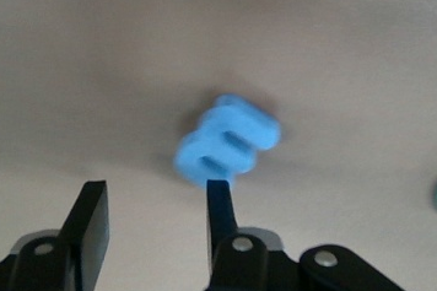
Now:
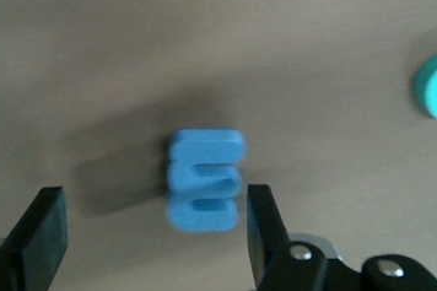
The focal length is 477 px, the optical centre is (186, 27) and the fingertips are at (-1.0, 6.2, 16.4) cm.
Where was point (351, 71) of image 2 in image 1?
[403, 137]
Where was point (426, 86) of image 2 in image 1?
out of view
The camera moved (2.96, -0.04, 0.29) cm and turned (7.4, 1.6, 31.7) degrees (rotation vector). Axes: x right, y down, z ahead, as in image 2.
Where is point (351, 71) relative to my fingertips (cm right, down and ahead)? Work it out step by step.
In image 1: (403, 137)
Lens distortion: small
Without the rotation = (403, 137) rotated by (-7.4, -1.6, -31.7) degrees = (434, 69)
Shift in x = 434 - 351 = 83 px
Pixels from centre = 434 - 186 = 248 px
Depth = (focal length × move right - pixels from centre × move ahead) / shift = (477 × 2.96 - 248 × 0.29) / 83 = (1411.92 - 71.92) / 83 = 1340 / 83 = 16.1 cm
Right of the camera = (x - centre x) × depth / focal length = (351 - 186) × 16.1 / 477 = 5.6 cm
Down from the camera = (y - centre y) × depth / focal length = (71 - 27) × 16.1 / 477 = 1.5 cm
From the fingertips = (right, down, depth) - fingertips = (5.6, 1.5, 16.1) - (-1.0, 6.2, 16.4) = (6.6, -4.7, -0.3) cm
Would closing now pinch that exact spot? no
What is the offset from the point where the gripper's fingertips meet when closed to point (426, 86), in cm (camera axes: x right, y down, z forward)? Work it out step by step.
In image 1: out of view, so can't triangulate
Estimated depth ≈ 15.6 cm
Right of the camera = (x - centre x) × depth / focal length = (426 - 186) × 15.6 / 477 = 7.8 cm
Down from the camera = (y - centre y) × depth / focal length = (86 - 27) × 15.6 / 477 = 1.9 cm
From the fingertips = (right, down, depth) - fingertips = (7.8, 1.9, 15.6) - (-1.0, 6.2, 16.4) = (8.8, -4.3, -0.8) cm
Would closing now pinch that exact spot? no
